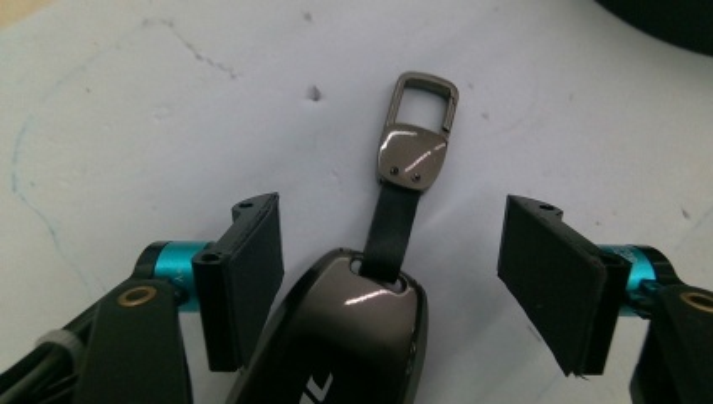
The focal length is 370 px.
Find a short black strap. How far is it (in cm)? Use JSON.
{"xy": [396, 228], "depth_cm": 10.8}
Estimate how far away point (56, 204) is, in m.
0.113
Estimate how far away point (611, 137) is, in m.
0.123
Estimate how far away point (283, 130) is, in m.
0.122
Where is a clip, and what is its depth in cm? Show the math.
Location: (429, 101)
Edges: (386, 123), (448, 138)
Size in the image = √((448 - 386)² + (138 - 123)²) = 64 px
True size ≈ 2.0 cm
Distance from the camera = focal length × true size / size in the image = 370 × 2.0 / 64 = 11.6 cm
